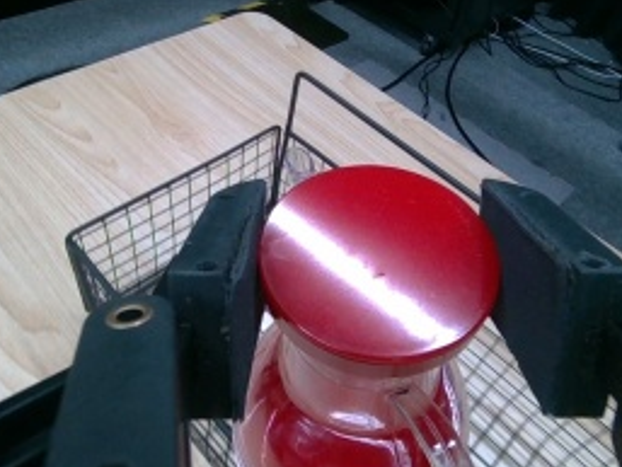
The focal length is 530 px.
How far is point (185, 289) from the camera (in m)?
0.07
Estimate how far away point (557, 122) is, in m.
1.59
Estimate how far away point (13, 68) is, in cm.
132.0
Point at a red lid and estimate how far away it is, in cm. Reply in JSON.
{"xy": [378, 260], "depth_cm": 8.0}
